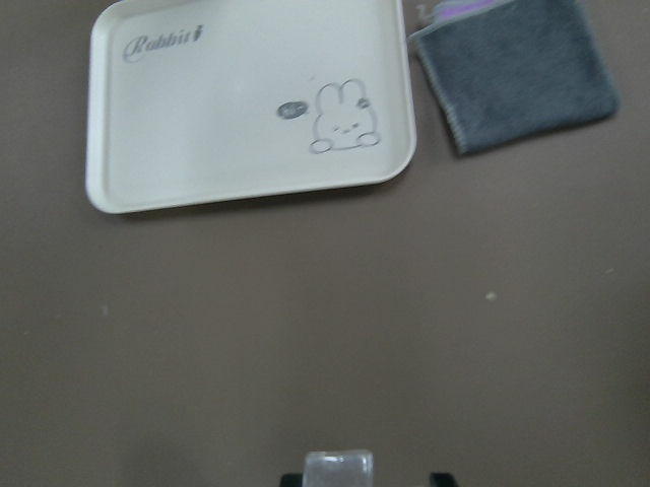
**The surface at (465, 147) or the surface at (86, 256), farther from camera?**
surface at (86, 256)

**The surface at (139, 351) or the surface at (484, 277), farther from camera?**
surface at (139, 351)

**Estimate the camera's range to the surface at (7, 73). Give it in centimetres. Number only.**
50.7

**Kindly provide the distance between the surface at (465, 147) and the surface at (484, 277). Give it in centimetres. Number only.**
10.1

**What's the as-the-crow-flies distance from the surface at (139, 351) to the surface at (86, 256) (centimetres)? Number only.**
10.8

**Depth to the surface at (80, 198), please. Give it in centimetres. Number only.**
45.6

